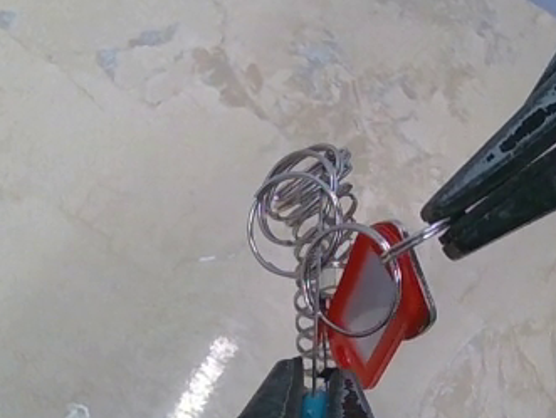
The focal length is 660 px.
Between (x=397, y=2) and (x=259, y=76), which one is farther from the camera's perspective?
(x=397, y=2)

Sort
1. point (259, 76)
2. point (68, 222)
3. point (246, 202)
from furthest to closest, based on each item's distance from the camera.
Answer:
point (259, 76)
point (246, 202)
point (68, 222)

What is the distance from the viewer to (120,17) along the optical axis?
0.478 m

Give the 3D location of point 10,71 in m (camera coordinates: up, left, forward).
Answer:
(0.083, 0.161, 0.428)

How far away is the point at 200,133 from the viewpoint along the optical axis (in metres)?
0.432

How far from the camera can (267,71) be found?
1.574 feet

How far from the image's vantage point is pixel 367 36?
0.530 meters

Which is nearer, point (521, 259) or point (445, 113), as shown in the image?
point (521, 259)

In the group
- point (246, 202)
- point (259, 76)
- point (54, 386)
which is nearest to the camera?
point (54, 386)

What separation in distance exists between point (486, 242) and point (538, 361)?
1.021ft

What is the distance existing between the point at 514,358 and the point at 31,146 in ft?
1.024

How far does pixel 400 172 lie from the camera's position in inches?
17.78

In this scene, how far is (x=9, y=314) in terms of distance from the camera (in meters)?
0.336

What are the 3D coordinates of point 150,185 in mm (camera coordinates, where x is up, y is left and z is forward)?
(13, 74, 400)

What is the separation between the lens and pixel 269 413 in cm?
10.8

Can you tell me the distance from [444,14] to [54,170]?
0.359 m

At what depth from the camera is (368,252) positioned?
13.8 centimetres

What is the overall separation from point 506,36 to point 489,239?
0.521 metres

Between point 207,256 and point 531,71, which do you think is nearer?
point 207,256

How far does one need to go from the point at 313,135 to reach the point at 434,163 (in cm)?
8.9

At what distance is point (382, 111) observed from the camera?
0.484 meters

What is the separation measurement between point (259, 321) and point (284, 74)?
20.0 cm

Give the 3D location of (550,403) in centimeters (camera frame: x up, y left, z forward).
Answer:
(-11.6, -16.3, 36.8)
